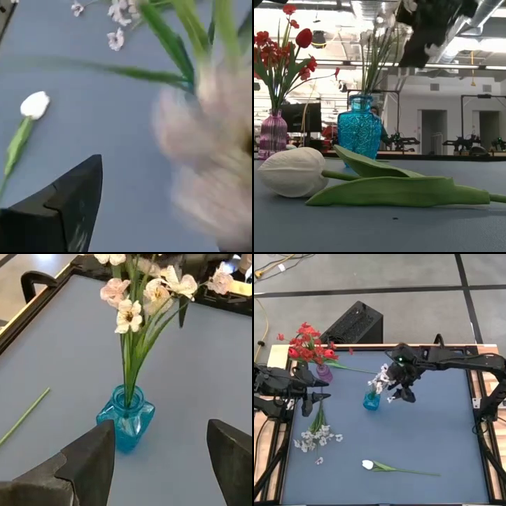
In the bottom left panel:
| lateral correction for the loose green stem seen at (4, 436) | Left |
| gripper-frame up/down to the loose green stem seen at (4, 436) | 0.162 metres down |
